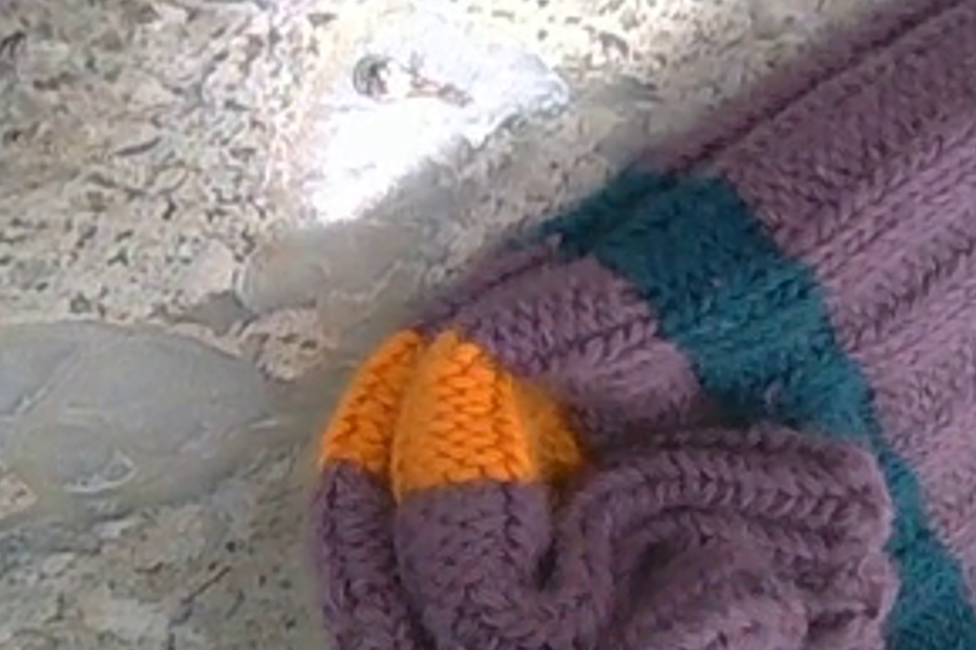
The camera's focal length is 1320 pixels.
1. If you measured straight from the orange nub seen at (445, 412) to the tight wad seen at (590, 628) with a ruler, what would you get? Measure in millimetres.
16 millimetres
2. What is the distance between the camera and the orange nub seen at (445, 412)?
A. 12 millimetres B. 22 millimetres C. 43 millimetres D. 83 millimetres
D. 83 millimetres
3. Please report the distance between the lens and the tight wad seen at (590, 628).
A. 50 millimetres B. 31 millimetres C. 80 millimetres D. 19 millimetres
C. 80 millimetres
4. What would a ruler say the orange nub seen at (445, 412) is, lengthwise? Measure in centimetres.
1.5 centimetres
